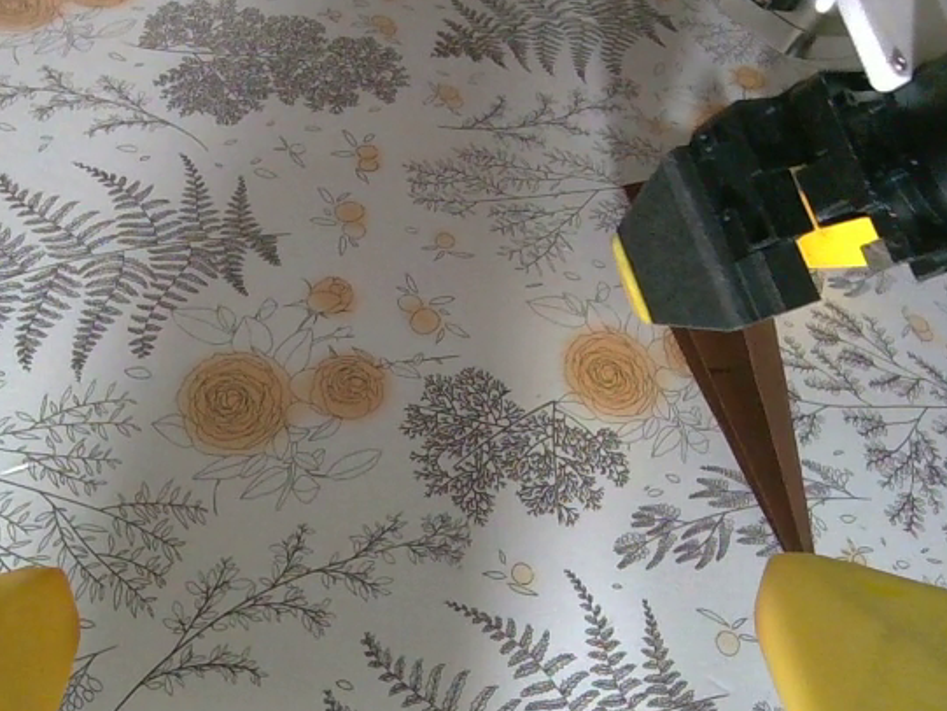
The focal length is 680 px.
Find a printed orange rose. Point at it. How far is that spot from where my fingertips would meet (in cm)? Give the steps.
Where the fingertips would meet: at (414, 595), depth ≈ 9.4 cm
Printed orange rose: at (233, 398), depth ≈ 24.6 cm
Ahead = object depth - fingertip depth = 24.6 - 9.4 = 15.2 cm
Right of the fingertips ≈ -6.2 cm
Down from the fingertips ≈ -1.5 cm
Straight-line distance = sqrt(ahead^2 + right^2 + down^2) = sqrt(15.2^2 + (-6.2)^2 + (-1.5)^2) = 16.5 cm
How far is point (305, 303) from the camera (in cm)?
27.0
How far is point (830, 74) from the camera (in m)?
0.194
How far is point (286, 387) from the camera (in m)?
0.251
